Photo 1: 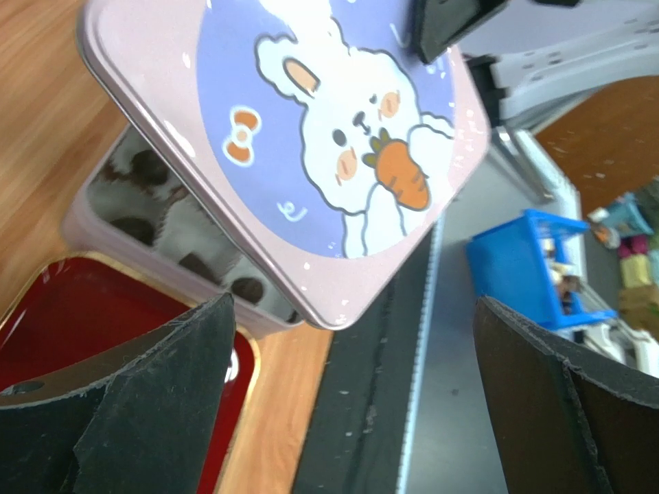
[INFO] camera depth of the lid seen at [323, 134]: 0.217 m.
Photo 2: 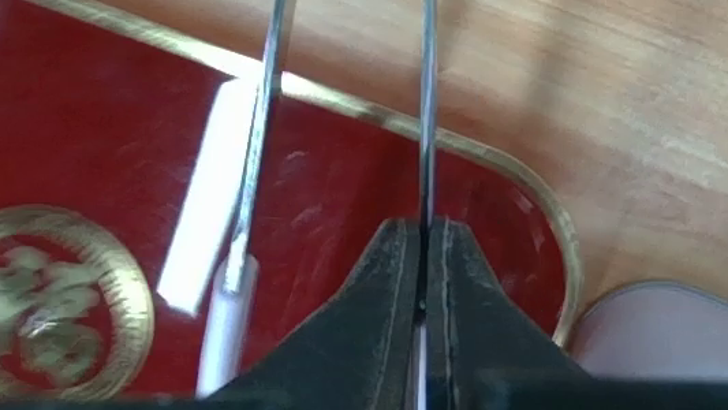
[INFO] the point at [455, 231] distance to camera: 0.137 m.
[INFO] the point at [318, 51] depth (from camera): 0.203 m.
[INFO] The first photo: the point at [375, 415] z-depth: 0.439 m.
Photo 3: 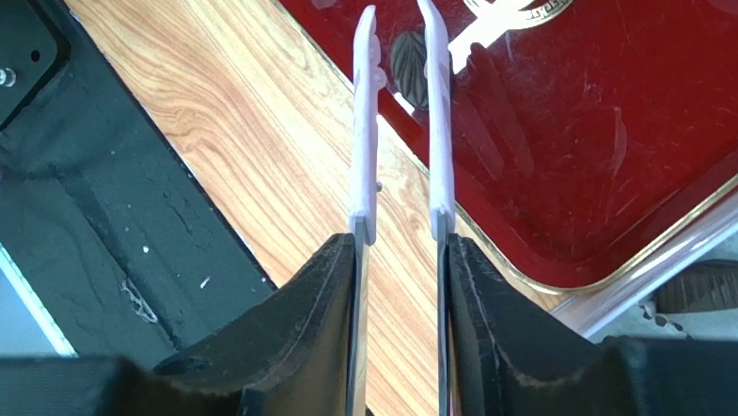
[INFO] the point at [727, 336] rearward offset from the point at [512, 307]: 0.123 m.
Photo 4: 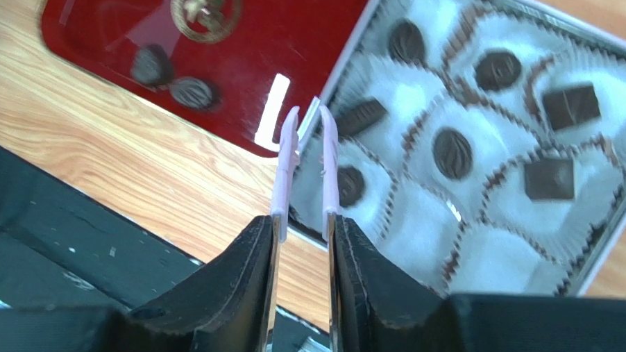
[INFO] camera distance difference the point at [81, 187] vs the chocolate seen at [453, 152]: 0.070 m.
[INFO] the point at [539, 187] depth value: 0.278 m.
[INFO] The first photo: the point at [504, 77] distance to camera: 0.515 m.
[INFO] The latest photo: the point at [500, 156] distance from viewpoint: 0.283 m.
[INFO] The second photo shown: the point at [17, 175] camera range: 0.222 m.
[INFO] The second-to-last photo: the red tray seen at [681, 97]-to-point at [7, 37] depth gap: 0.095 m.
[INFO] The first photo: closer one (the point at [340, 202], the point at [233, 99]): The point at [233, 99].
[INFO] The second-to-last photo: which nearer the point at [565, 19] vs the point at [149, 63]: The point at [565, 19].
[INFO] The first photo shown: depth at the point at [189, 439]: 0.110 m.
